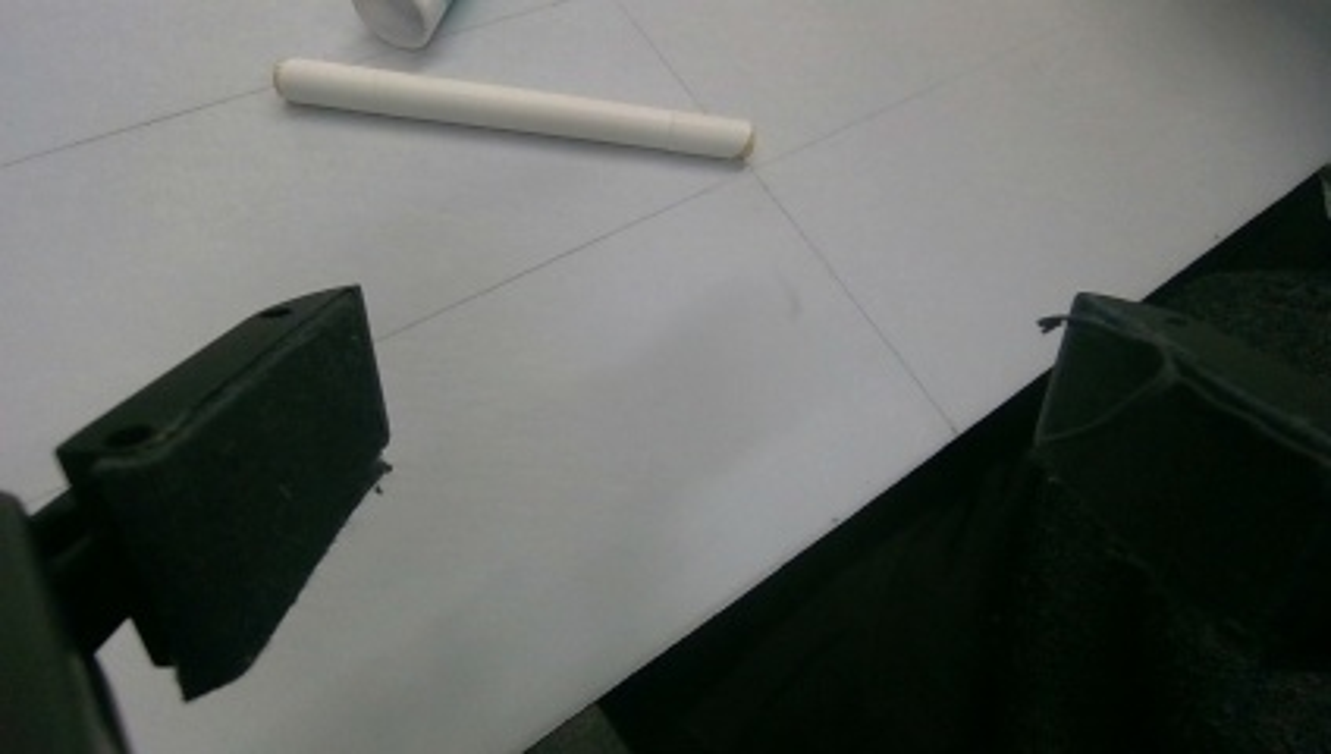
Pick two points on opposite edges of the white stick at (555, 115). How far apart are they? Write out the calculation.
True size ≈ 14.6 cm
Edges: (273, 77), (752, 143)
Size in pixels = sqrt((752 - 273)^2 + (143 - 77)^2) = 484 px
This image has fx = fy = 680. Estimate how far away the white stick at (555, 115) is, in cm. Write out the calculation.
Depth = focal length * true size / size in pixels = 680 * 14.6 / 484 = 20.5 cm
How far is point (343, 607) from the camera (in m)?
0.155
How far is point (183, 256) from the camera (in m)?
0.180
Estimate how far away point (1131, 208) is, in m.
0.257
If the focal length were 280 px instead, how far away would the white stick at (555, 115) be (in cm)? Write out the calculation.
Depth = focal length * true size / size in pixels = 280 * 14.6 / 484 = 8.4 cm
